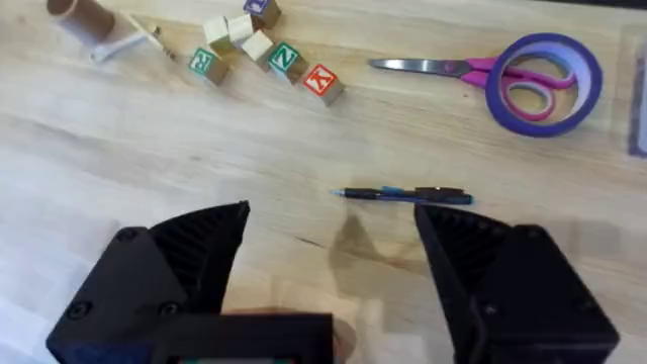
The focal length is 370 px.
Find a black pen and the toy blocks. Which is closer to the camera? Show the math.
Black pen: pixel (405, 194), depth: about 38.3 cm
Toy blocks: pixel (262, 46), depth: about 43.4 cm
Comparison: 38.3 < 43.4
Closer to the camera: black pen
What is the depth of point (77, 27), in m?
0.51
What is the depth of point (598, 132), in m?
0.36
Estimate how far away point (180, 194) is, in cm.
45.0
